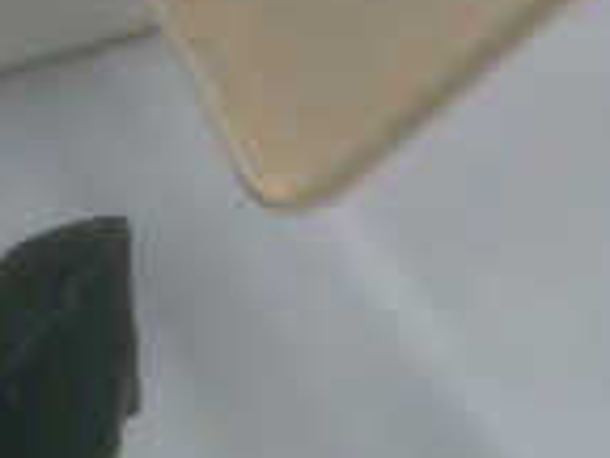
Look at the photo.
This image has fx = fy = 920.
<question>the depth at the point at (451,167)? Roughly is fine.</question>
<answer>approximately 29 cm</answer>
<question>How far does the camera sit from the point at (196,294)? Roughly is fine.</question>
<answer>approximately 26 cm</answer>
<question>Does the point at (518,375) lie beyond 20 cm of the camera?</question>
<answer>yes</answer>
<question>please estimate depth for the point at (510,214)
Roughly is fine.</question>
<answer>approximately 27 cm</answer>
